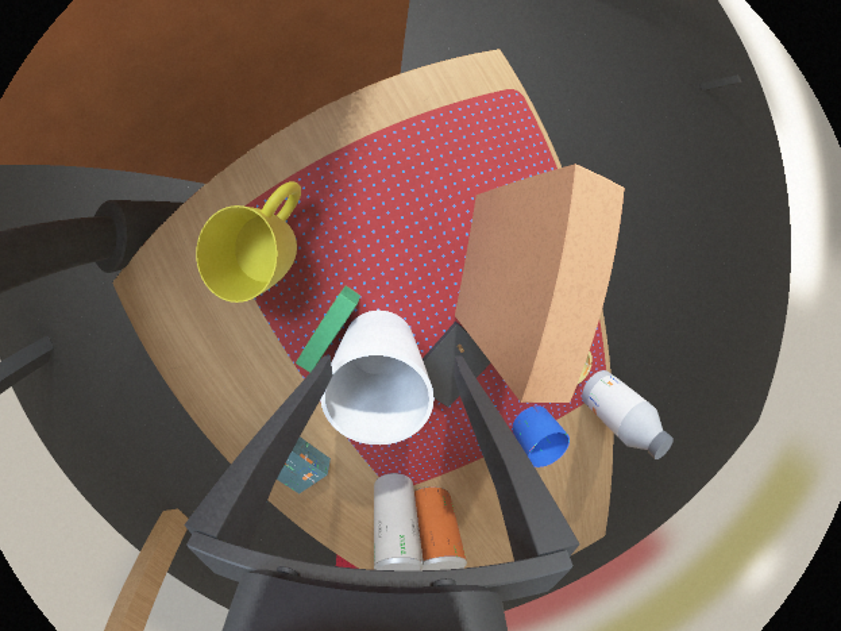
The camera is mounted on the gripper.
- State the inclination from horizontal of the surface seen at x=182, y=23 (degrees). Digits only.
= 90
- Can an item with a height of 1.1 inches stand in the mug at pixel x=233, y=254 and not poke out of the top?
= yes
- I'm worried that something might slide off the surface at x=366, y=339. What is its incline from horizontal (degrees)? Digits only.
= 88
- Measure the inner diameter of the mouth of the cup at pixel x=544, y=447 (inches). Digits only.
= 2.1
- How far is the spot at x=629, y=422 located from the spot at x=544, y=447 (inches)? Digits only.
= 4.6
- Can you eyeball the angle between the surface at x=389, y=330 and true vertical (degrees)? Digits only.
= 2
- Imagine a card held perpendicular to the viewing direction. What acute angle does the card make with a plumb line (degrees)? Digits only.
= 72
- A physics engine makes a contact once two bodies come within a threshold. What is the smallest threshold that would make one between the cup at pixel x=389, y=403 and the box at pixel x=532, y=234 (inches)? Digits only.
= 1.7
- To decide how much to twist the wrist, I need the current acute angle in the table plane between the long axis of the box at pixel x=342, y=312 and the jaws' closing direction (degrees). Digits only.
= 53
